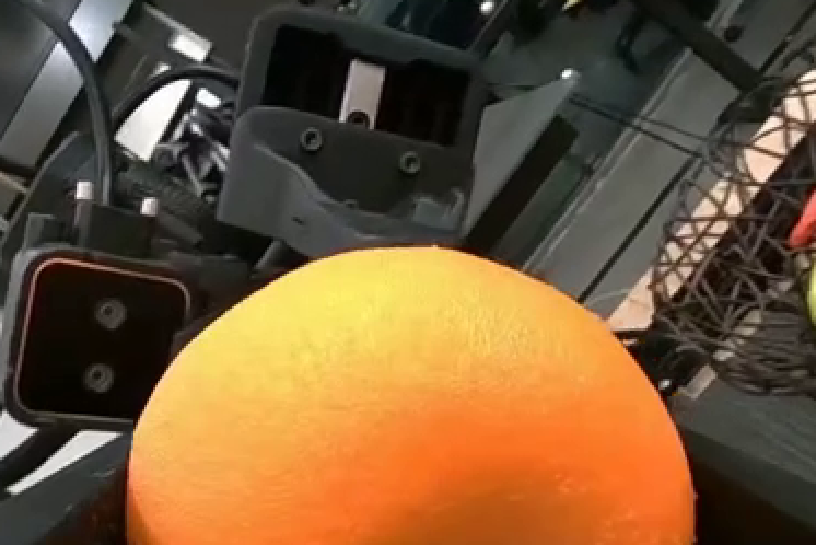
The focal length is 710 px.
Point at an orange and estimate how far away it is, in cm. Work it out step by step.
Location: (410, 478)
Endpoints: (130, 488), (690, 488)
Size in pixels = 690 - 130 = 560 px
True size ≈ 6.9 cm
Depth = focal length · true size / size in pixels = 710 · 6.9 / 560 = 8.7 cm
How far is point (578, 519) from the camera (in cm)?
8.2
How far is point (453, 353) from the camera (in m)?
0.09
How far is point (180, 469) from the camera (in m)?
0.09
